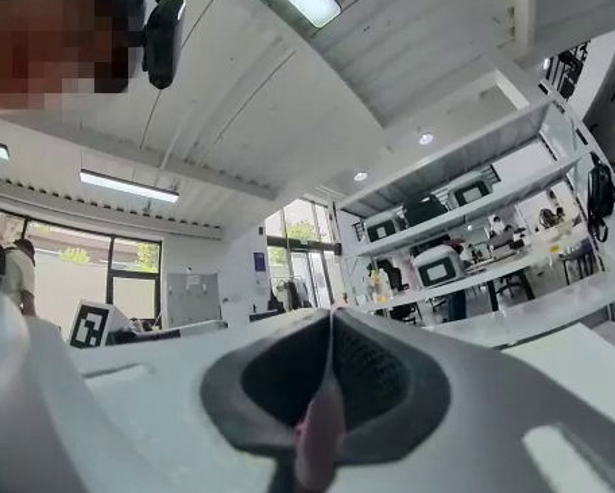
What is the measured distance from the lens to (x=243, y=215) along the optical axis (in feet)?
12.550

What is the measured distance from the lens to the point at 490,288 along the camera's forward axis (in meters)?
1.668

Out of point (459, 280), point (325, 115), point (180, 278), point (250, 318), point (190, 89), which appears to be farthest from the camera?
point (250, 318)

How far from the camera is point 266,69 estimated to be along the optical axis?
130.5cm

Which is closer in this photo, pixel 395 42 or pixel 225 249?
pixel 395 42

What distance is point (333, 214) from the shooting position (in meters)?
1.728

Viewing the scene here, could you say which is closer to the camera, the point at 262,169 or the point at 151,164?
the point at 151,164

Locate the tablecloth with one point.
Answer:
[316, 436]

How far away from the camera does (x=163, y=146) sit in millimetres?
1931

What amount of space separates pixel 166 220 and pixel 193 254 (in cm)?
84.0

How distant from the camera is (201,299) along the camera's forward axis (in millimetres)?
3515

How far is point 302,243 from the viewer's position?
6309mm

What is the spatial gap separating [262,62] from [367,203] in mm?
1539

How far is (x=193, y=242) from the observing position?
3974 millimetres

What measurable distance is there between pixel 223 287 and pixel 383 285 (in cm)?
358.4

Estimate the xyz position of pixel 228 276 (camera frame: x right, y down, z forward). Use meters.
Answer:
(-1.679, 0.658, 4.313)

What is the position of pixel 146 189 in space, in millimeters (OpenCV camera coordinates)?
(-1905, -577, 2022)

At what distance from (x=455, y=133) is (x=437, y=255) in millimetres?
5242
